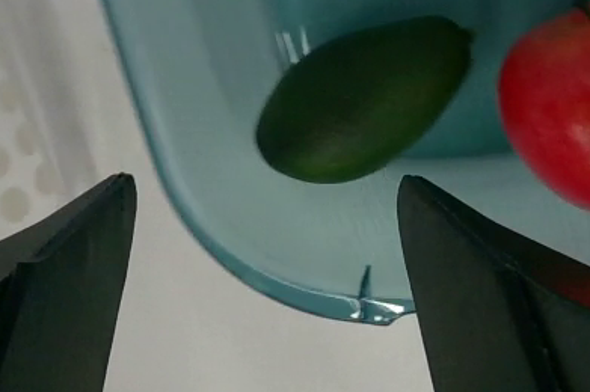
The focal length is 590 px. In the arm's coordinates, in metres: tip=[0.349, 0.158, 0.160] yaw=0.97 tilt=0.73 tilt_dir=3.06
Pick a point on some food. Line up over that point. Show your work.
Food: pixel (350, 106)
Going straight down, the gripper lands at: (365, 106)
Offset right in the picture ≈ -0.006 m
Offset up in the picture ≈ 0.000 m
Picture right, in the arm's axes = (cos(yaw), sin(yaw)) = (cos(0.97), sin(0.97)) = (0.565, 0.825)
Picture up, in the arm's axes = (-sin(yaw), cos(yaw)) = (-0.825, 0.565)
Move = offset right × picture right + offset up × picture up = -0.006 × (0.565, 0.825) + 0.000 × (-0.825, 0.565) = (-0.003, -0.005) m
Goal = tip + move = (0.349, 0.158) + (-0.003, -0.005) = (0.346, 0.153) m
Distance to move = √((-0.003)² + (-0.005)²) = 0.006 m
Already lined up (within 0.02 m)? 0.006 < 0.02, so yes
